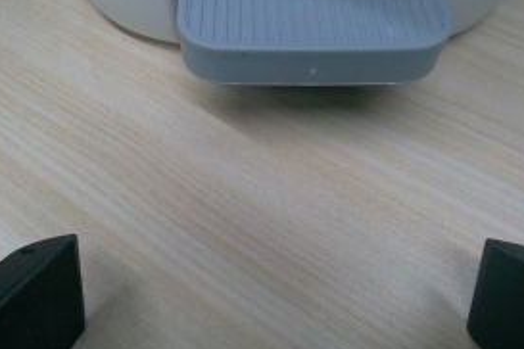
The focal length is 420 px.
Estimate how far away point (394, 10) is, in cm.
10.2
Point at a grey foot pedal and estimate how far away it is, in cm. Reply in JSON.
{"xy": [263, 37], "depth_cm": 9.8}
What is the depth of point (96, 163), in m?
0.119
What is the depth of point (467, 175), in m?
0.118
